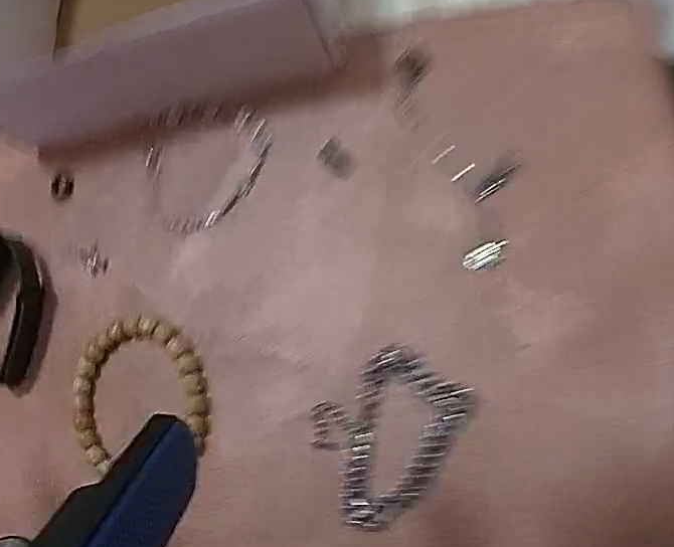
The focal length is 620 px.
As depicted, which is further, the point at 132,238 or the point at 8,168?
the point at 8,168

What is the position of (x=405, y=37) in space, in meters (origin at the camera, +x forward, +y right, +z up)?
(0.279, 0.030, 0.112)

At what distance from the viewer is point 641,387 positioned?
226 millimetres

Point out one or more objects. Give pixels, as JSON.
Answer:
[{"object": "silver chain", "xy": [396, 432]}, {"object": "wooden bead bracelet", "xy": [138, 381]}, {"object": "thin necklace", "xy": [476, 178]}, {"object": "thin silver bracelet", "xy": [210, 171]}]

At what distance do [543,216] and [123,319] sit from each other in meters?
0.196

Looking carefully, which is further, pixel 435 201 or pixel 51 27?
pixel 51 27

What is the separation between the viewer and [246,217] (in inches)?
10.97

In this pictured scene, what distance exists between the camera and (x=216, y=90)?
0.283 m

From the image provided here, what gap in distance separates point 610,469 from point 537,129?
148 mm

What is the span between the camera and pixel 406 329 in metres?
0.252

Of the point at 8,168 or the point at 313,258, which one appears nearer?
the point at 313,258

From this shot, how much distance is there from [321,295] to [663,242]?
0.147 m

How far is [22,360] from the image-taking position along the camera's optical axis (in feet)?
0.933

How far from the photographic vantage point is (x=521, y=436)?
0.766 feet

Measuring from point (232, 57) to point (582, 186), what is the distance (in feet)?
0.530

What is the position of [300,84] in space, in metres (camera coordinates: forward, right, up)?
(0.286, -0.019, 0.089)

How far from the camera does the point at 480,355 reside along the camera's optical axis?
24.3cm

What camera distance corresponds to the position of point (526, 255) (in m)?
0.247
